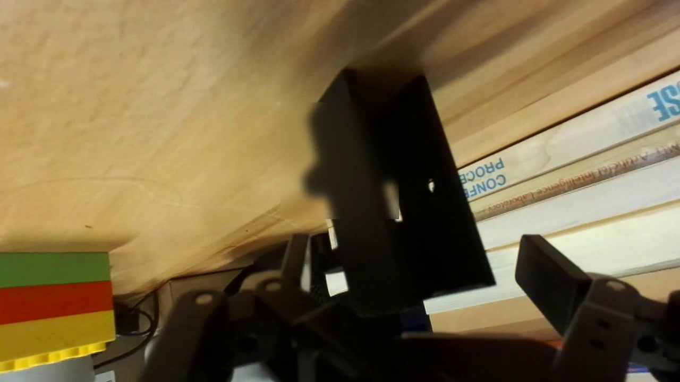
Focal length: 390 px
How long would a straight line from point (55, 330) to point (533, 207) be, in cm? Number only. 29.0
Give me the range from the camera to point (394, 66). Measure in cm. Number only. 13.2
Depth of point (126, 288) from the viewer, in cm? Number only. 41.5
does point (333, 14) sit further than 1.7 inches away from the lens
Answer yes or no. yes
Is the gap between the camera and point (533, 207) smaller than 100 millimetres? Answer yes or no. no
